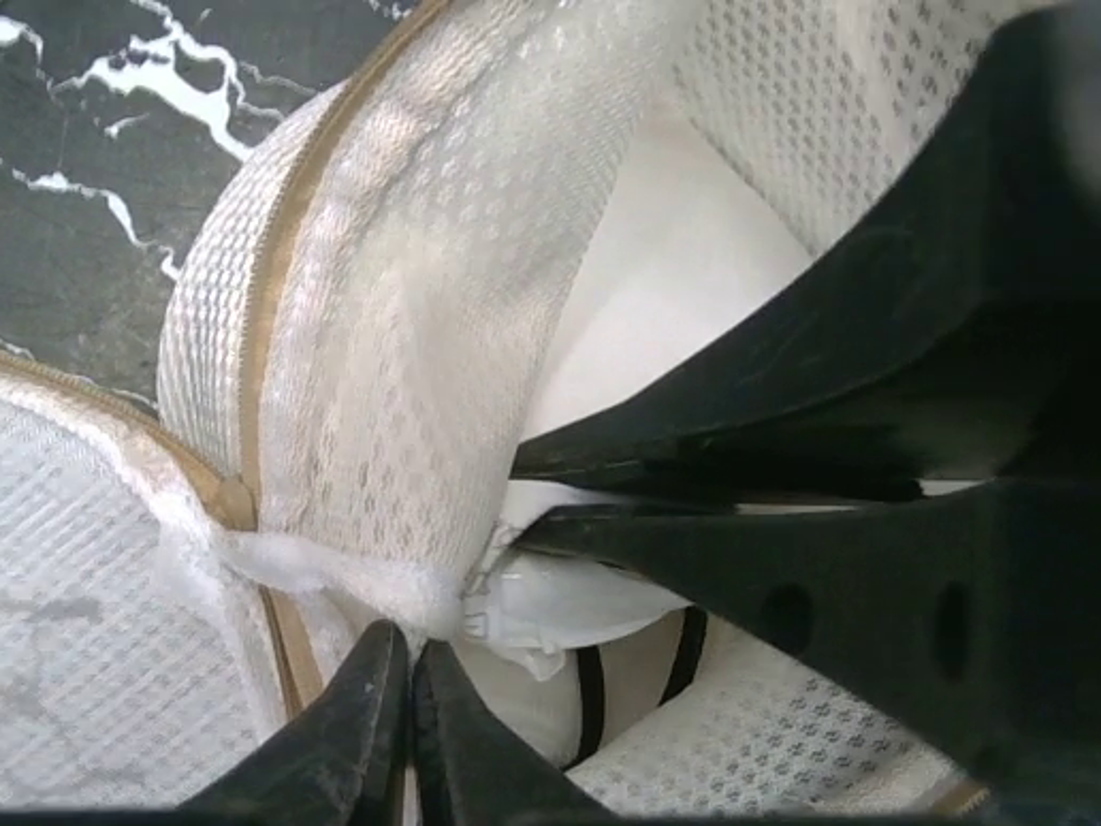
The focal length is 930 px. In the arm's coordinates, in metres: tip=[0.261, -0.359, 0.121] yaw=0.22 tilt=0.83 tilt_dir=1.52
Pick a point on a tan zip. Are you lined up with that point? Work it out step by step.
Tan zip: at (297, 671)
Going straight down, the gripper lands at: (314, 559)
Offset right in the image ~ -0.017 m
Offset up in the image ~ -0.006 m
Image right, in the arm's axes = (cos(yaw), sin(yaw)) = (cos(0.22), sin(0.22)) = (0.976, 0.218)
Image up, in the arm's axes = (-sin(yaw), cos(yaw)) = (-0.218, 0.976)
Move = offset right * image right + offset up * image up = -0.017 * (0.976, 0.218) + (-0.006) * (-0.218, 0.976) = (-0.015, -0.010) m
Target = tip + move = (0.261, -0.359) + (-0.015, -0.010) = (0.246, -0.369) m
Length of the move = sqrt((-0.015)**2 + (-0.010)**2) = 0.018 m
Lined up (within 0.02 m)? 0.018 < 0.02, so yes
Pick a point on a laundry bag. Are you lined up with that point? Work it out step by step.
Laundry bag: at (9, 592)
Going straight down, the gripper lands at: (314, 559)
Offset right in the image ~ -0.069 m
Offset up in the image ~ 0.001 m
Image right, in the arm's axes = (cos(yaw), sin(yaw)) = (cos(0.22), sin(0.22)) = (0.976, 0.218)
Image up, in the arm's axes = (-sin(yaw), cos(yaw)) = (-0.218, 0.976)
Move = offset right * image right + offset up * image up = -0.069 * (0.976, 0.218) + 0.001 * (-0.218, 0.976) = (-0.068, -0.014) m
Target = tip + move = (0.261, -0.359) + (-0.068, -0.014) = (0.193, -0.373) m
Length of the move = sqrt((-0.068)**2 + (-0.014)**2) = 0.069 m
Lined up (within 0.02 m)? 0.069 >= 0.02, so no
